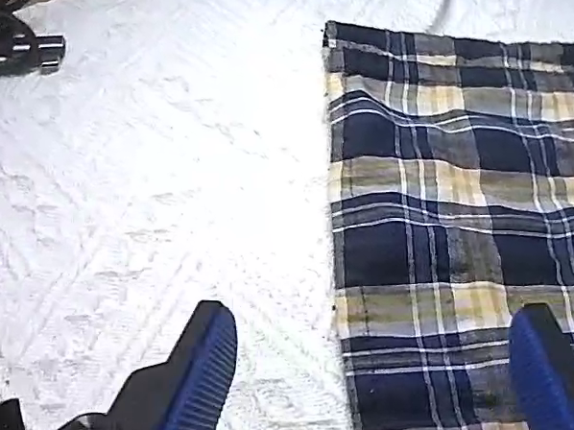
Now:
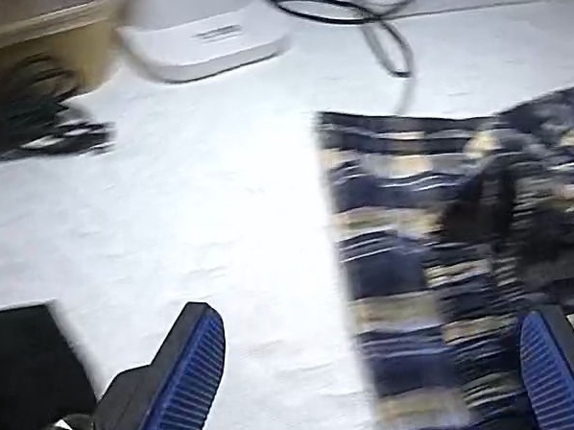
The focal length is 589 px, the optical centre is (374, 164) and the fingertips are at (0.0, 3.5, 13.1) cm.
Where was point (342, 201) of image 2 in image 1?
[346, 143]
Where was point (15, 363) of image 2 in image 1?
out of view
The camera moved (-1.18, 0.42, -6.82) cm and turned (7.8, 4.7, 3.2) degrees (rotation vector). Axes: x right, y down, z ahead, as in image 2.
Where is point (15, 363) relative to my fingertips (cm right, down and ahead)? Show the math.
Match in image 1: out of view, so can't triangulate
Depth ≈ 16.2 cm
Right of the camera ≈ -12.0 cm
Down from the camera ≈ 6.6 cm
Offset = (right, down, depth) − fingertips = (-12.0, 6.6, 16.2) − (0.0, 3.5, 13.1) = (-12.0, 3.1, 3.1) cm
Between the fingers? no
